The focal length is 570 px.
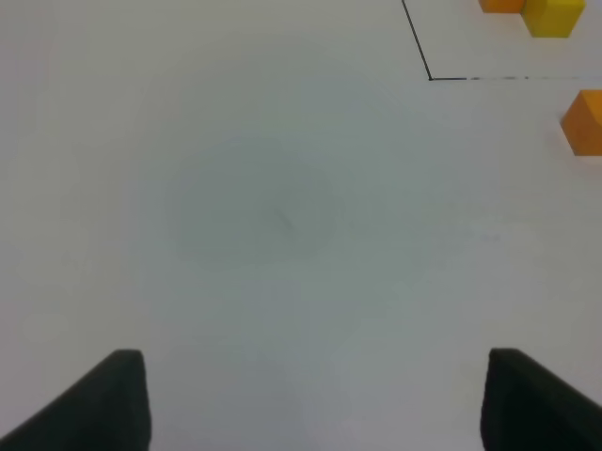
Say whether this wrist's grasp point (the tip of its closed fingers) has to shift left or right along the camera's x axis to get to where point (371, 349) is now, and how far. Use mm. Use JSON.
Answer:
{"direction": "right", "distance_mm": 37}

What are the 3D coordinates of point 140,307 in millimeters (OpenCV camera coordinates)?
(-105, 50, 362)

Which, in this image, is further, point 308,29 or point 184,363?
point 308,29

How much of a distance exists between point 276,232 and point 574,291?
8.30 inches

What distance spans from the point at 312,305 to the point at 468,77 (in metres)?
0.28

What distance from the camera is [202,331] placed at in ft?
1.17

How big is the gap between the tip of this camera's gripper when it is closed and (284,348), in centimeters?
23.6

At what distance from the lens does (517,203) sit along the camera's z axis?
1.443ft

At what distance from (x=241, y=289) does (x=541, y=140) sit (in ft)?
0.94

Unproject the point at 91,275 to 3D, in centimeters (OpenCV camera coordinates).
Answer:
(-13.9, 3.0, 37.3)

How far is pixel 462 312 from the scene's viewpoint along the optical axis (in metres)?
0.38

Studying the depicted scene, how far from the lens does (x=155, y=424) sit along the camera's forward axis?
32.2cm

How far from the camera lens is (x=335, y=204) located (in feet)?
1.39

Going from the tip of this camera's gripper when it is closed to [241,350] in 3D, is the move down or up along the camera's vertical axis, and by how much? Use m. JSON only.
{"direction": "down", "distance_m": 0.045}

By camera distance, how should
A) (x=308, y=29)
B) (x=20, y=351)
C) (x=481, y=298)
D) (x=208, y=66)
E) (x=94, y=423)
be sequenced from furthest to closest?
(x=308, y=29) → (x=208, y=66) → (x=481, y=298) → (x=20, y=351) → (x=94, y=423)

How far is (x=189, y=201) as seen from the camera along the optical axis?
1.357ft

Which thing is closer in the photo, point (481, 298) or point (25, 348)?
point (25, 348)

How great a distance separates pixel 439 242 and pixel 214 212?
164mm

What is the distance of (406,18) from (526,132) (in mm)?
171

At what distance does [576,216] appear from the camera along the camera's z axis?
0.44 meters

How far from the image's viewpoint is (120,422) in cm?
10.5

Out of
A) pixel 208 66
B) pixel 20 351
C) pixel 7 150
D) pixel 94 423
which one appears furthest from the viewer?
pixel 208 66

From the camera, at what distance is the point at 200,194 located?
41.8 centimetres

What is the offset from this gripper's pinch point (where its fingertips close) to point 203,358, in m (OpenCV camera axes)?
(-0.066, 0.048, 0.223)

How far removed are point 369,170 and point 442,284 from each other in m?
0.11

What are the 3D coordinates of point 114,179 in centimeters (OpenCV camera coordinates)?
(-14.0, -3.6, 41.9)

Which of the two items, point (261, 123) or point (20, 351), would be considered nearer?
point (20, 351)
